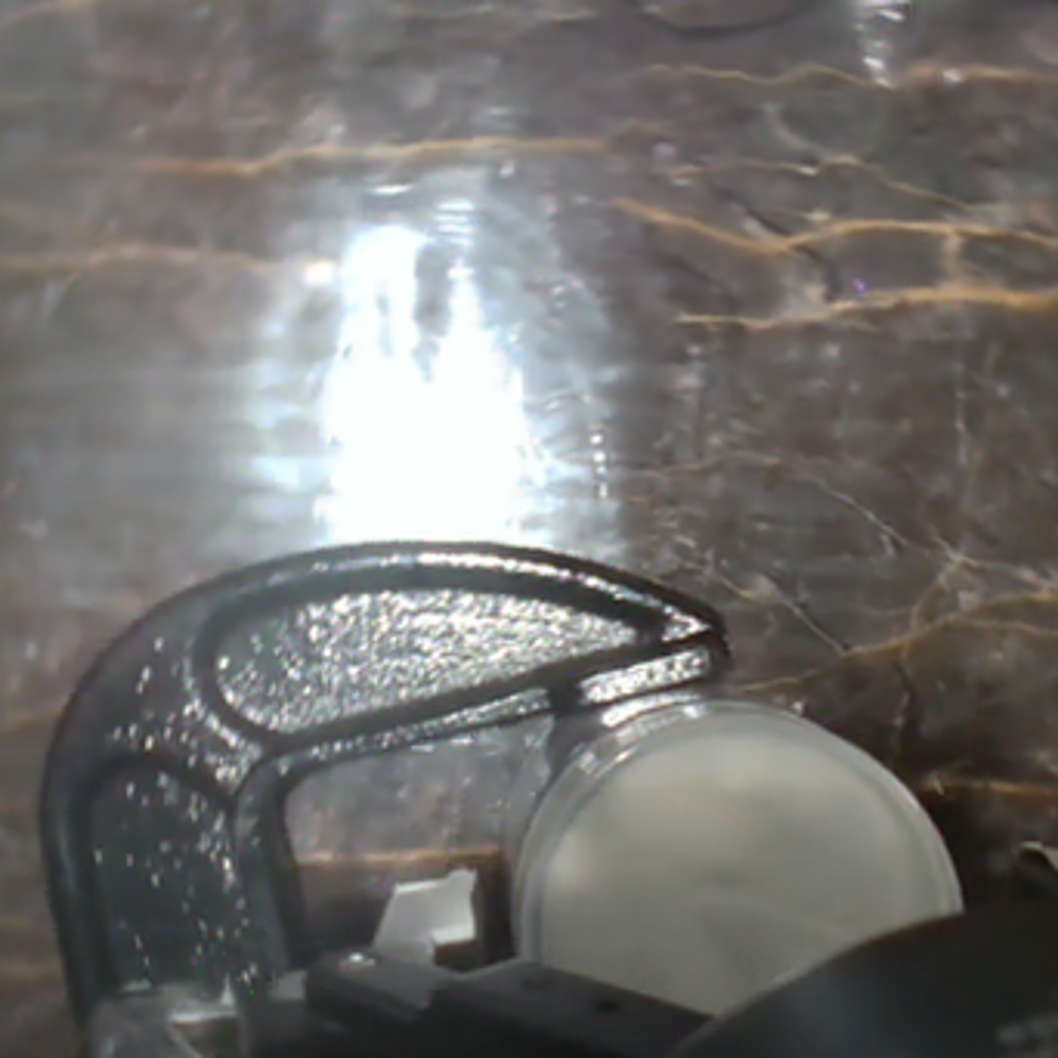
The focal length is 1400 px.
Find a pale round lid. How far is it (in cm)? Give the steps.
Pixel: (731, 849)
Opposite edges: (518, 934), (892, 777)
Apparent size = sqrt((892 - 518)^2 + (934 - 777)^2) = 406 px
True size ≈ 6.1 cm
Distance from the camera = focal length * true size / apparent size = 1400 * 6.1 / 406 = 21.0 cm
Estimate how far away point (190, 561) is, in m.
0.289
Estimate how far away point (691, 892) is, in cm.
21.0
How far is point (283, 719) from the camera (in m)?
0.272
